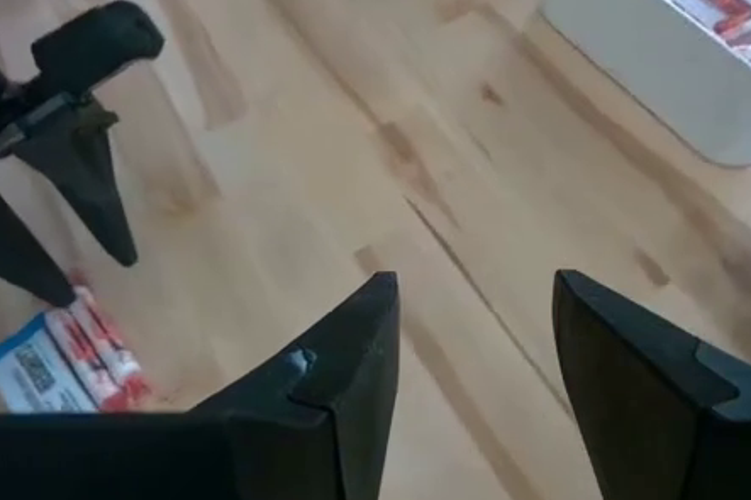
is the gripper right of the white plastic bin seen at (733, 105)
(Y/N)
N
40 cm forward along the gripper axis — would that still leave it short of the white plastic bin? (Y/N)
N
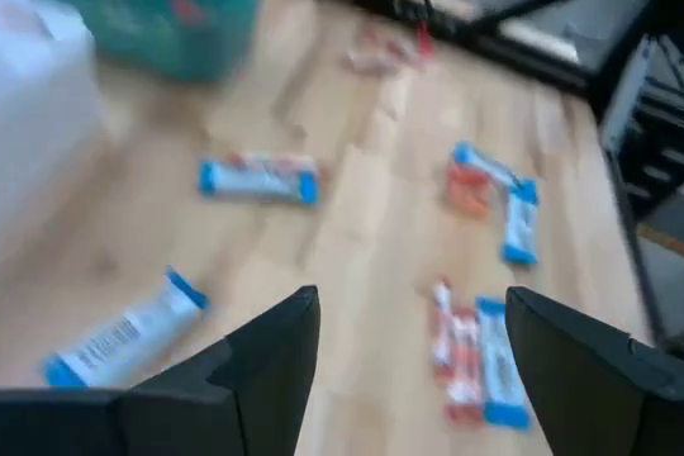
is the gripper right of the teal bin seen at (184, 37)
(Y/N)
Y
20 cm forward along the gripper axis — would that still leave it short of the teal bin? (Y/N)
Y
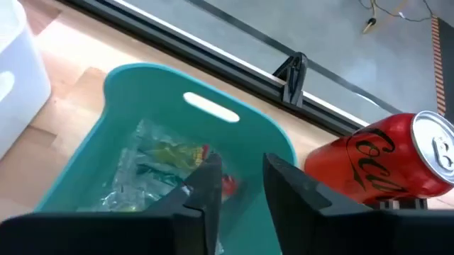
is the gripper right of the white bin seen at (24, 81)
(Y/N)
Y
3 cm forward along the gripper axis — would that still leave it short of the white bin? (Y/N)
Y
